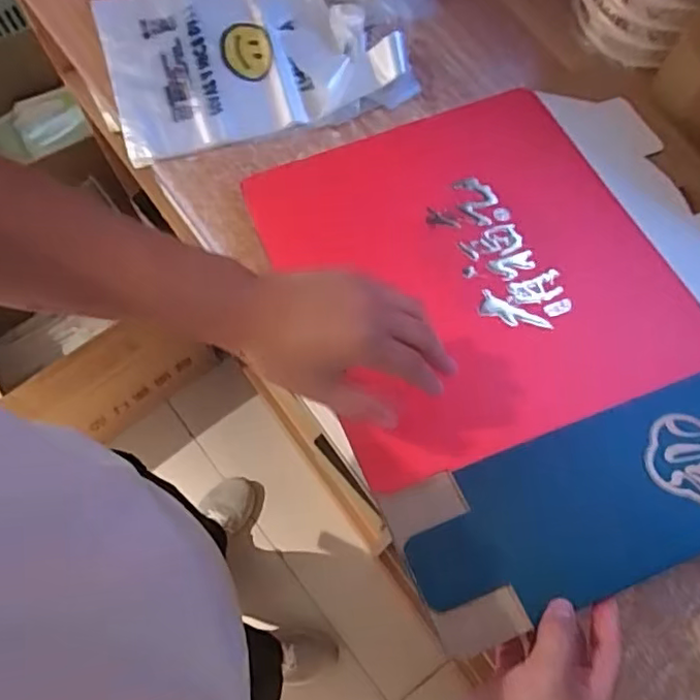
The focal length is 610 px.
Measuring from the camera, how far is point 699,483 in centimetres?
41.5

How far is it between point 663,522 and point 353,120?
0.461 m

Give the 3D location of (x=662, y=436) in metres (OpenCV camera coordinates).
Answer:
(0.225, 0.065, 0.435)

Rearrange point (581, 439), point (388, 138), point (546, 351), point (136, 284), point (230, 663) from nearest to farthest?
point (136, 284), point (230, 663), point (581, 439), point (546, 351), point (388, 138)

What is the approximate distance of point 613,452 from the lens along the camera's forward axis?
43.0cm

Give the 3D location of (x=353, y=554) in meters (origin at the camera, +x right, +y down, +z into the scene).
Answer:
(0.007, 0.438, 1.247)

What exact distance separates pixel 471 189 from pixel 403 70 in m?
0.141

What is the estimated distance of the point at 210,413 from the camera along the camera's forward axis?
134.6cm

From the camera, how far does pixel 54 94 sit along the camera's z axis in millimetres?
1321

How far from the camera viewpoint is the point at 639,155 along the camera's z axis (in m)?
0.587

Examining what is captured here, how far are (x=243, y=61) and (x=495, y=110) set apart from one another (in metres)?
0.255

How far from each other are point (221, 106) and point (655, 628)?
60.5cm

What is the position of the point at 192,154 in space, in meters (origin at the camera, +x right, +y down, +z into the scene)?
(-0.152, -0.183, 0.624)

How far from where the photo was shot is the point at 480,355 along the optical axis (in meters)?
0.479

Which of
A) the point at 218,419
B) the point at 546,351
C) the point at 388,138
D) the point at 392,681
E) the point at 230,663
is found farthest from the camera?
the point at 218,419

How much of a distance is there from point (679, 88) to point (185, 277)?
50.7 centimetres

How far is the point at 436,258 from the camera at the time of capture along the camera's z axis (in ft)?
1.777

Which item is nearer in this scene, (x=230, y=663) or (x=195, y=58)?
(x=230, y=663)

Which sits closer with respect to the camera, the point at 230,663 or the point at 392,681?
the point at 230,663

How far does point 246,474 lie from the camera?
131.4 cm

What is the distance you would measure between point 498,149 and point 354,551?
0.904 metres

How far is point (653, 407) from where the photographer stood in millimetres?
447

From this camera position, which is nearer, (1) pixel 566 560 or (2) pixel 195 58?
(1) pixel 566 560
